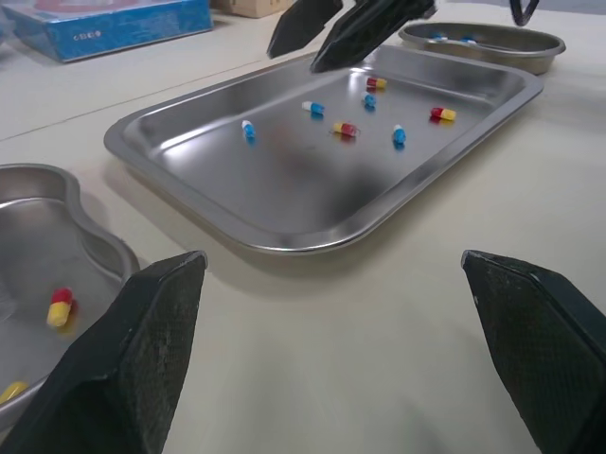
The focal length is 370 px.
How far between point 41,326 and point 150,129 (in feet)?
0.555

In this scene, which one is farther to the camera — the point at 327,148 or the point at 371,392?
the point at 327,148

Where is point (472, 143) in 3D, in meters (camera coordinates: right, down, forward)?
(0.099, -0.050, 0.224)

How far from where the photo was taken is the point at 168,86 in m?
0.387

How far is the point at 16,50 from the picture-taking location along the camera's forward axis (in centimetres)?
51.0

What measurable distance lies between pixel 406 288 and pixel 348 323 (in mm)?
33

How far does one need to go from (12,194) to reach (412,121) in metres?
0.281

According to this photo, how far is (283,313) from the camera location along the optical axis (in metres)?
0.155

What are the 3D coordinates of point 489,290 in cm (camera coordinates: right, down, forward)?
(4.3, 1.6, 8.9)

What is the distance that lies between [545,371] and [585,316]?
0.042 ft

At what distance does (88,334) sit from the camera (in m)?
0.061

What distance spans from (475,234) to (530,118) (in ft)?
0.558

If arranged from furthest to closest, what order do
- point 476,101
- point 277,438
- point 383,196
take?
point 476,101 > point 383,196 > point 277,438

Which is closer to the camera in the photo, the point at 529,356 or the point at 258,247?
the point at 529,356

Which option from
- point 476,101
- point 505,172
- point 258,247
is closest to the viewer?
point 258,247

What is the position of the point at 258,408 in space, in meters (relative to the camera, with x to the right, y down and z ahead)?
(-0.017, 0.062, 0.126)

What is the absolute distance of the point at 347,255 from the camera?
18.2cm

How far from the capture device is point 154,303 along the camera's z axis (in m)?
0.069

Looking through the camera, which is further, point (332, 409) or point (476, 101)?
point (476, 101)

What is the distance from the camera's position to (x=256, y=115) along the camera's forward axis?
0.320m

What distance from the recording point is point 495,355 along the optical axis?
8.7cm

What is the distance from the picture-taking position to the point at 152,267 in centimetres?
8.3

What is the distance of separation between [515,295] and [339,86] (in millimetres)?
331
